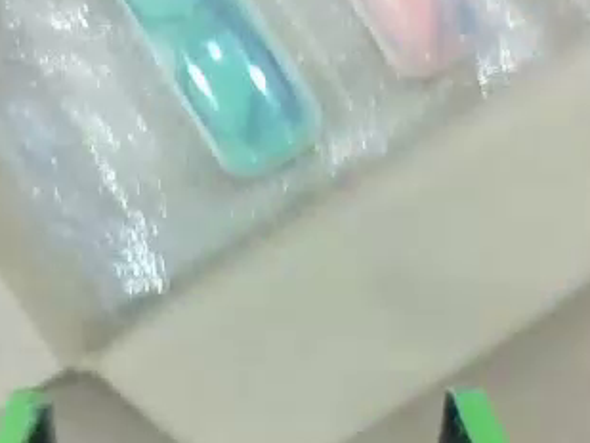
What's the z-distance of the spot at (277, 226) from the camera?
Maybe 33.7cm.

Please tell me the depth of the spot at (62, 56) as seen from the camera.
Its depth is about 37.1cm.

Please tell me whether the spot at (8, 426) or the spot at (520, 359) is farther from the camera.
The spot at (520, 359).

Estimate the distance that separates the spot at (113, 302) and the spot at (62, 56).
Best guess: 14.3cm.

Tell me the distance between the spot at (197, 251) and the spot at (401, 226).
approx 12.2cm

